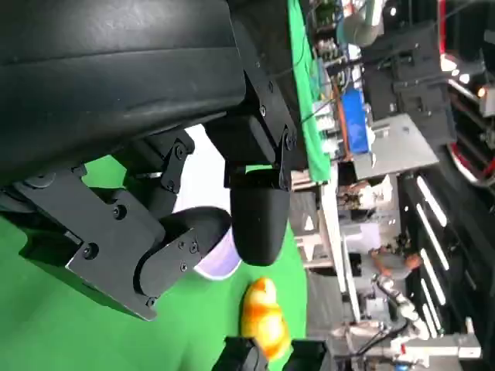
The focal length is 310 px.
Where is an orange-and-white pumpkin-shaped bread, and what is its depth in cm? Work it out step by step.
Pixel: (264, 324)
Opposite edges: (241, 326), (282, 314)
Size in the image = sqrt((282 - 241)^2 + (326 - 314)^2) = 43 px
True size: about 5.3 cm
Distance from the camera = focal length * true size / size in the image = 310 * 5.3 / 43 = 38.2 cm
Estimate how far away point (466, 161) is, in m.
4.701
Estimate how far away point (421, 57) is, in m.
2.092
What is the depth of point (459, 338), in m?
2.117
